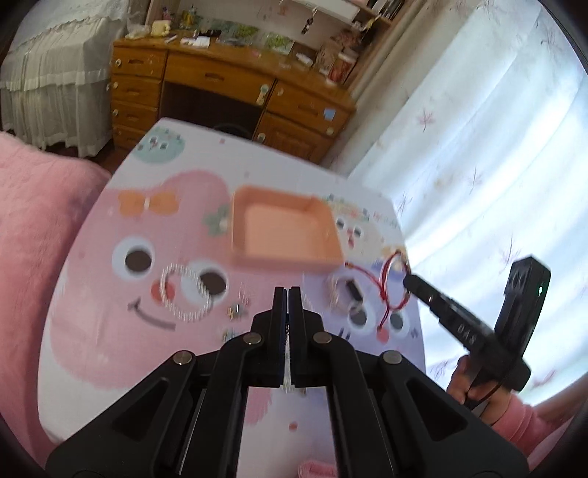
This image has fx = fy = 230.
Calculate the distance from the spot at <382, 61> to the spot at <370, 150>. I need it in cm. 52.0 centimeters
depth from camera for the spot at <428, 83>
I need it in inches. 16.6 inches
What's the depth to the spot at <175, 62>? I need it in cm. 66.2 centimeters
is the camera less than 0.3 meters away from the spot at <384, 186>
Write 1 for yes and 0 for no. 0
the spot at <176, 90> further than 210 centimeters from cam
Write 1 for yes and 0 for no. 0
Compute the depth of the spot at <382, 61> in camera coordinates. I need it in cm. 71.6 centimeters
